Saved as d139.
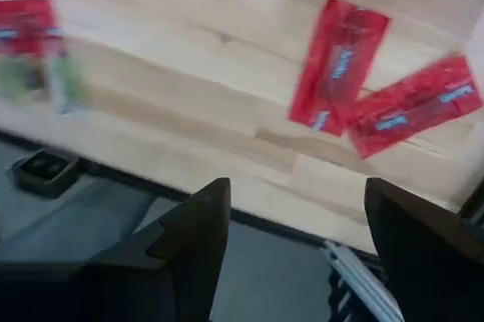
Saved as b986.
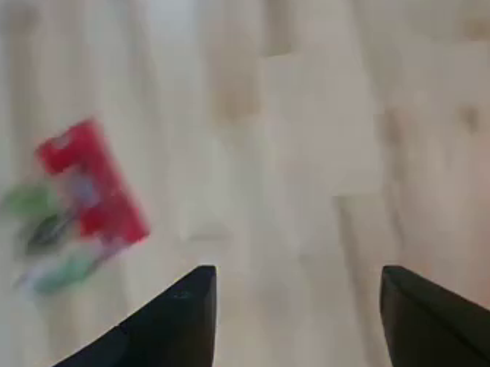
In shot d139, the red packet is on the right.
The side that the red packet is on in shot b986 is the left.
